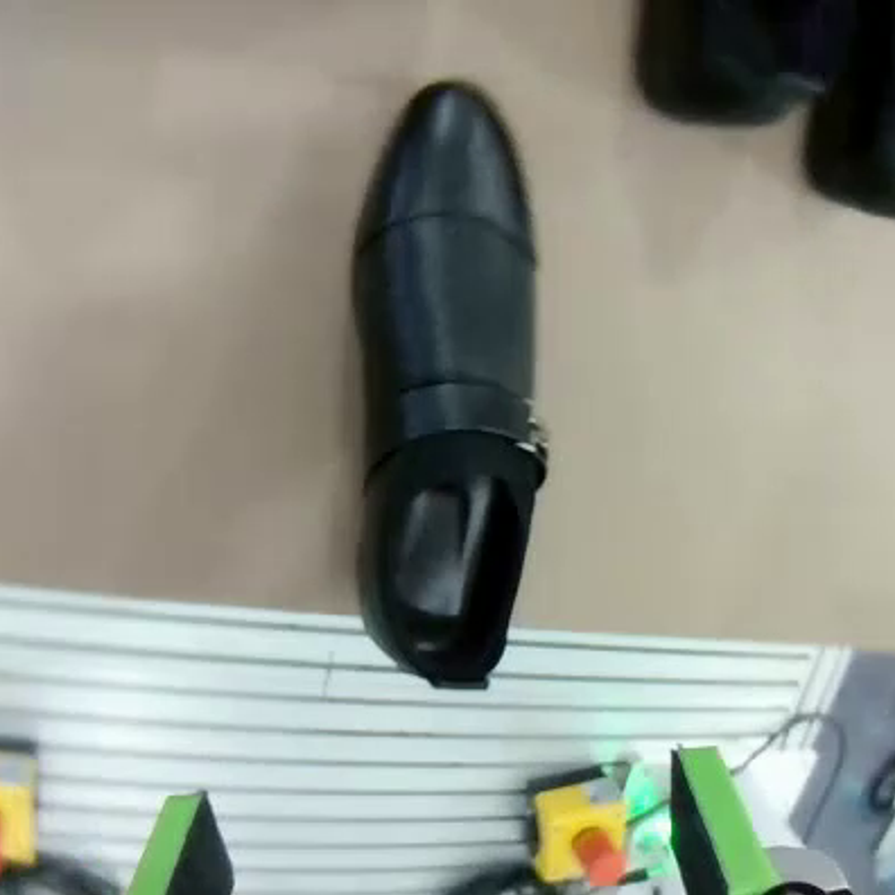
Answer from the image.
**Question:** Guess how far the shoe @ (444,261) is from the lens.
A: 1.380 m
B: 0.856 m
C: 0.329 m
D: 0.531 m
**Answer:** C

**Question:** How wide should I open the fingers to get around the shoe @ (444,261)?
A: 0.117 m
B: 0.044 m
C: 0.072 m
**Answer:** C

